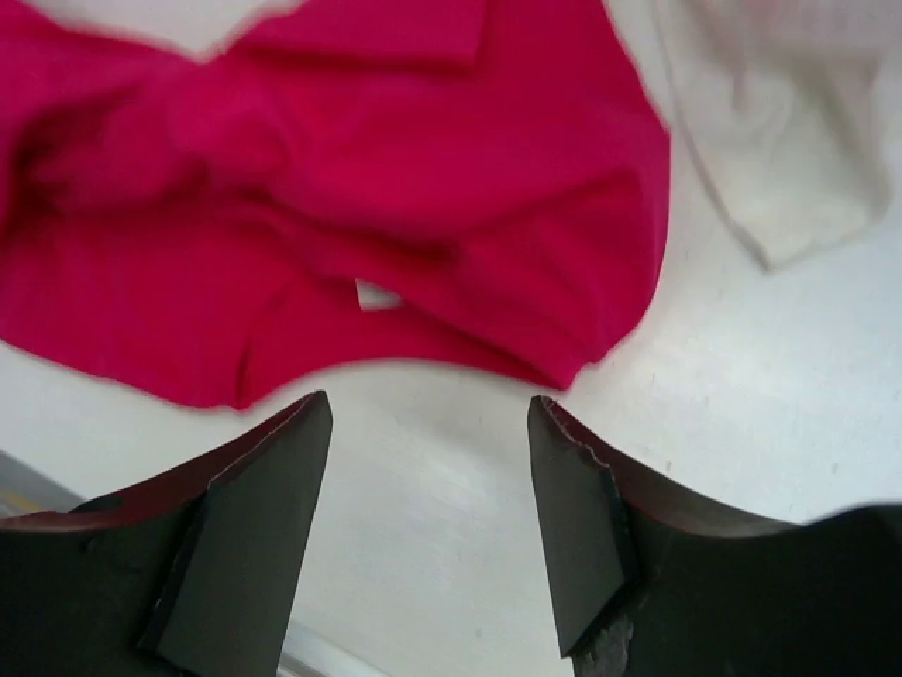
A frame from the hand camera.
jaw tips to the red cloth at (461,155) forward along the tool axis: 0.134 m.
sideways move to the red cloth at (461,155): Right: 0.010 m.
